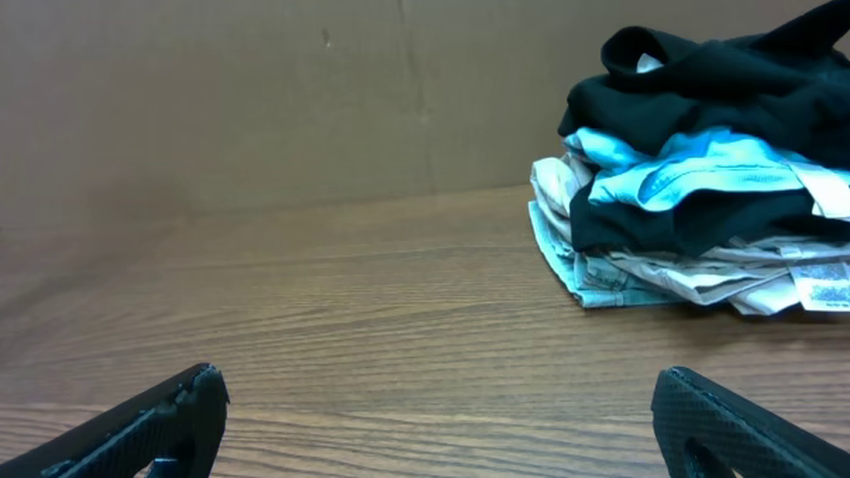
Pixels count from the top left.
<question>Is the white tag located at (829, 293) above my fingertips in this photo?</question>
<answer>Yes.</answer>
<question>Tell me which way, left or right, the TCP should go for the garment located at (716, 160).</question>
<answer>Right.</answer>
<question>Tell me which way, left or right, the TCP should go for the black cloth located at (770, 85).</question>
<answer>Right.</answer>
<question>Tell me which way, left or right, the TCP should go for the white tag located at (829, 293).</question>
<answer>Right.</answer>
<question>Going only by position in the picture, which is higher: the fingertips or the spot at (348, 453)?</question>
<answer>The fingertips.</answer>
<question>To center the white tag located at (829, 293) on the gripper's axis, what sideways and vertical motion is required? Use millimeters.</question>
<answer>255mm right and 95mm down.</answer>
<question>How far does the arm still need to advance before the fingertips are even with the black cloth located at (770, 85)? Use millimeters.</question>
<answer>~242mm.</answer>
